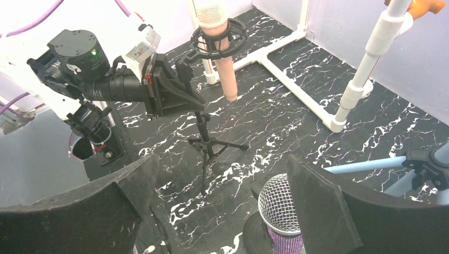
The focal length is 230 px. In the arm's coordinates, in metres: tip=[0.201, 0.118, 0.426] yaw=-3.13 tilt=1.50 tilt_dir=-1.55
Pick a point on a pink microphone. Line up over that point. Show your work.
Pink microphone: at (210, 14)
Going straight down, the gripper lands at: (248, 251)
Offset right in the image ≈ -0.020 m
Offset up in the image ≈ 0.260 m
Image right, in the arm's axes = (cos(yaw), sin(yaw)) = (cos(-3.13), sin(-3.13)) = (-1.000, -0.012)
Image up, in the arm's axes = (-sin(yaw), cos(yaw)) = (0.012, -1.000)
Move = offset right * image right + offset up * image up = -0.020 * (-1.000, -0.012) + 0.260 * (0.012, -1.000) = (0.023, -0.260) m
New position = tip + move = (0.201, 0.118) + (0.023, -0.260) = (0.224, -0.142) m
Distance to move = sqrt(0.023^2 + (-0.260)^2) = 0.261 m
Already lined up (within 0.02 m)? 0.261 >= 0.02, so no
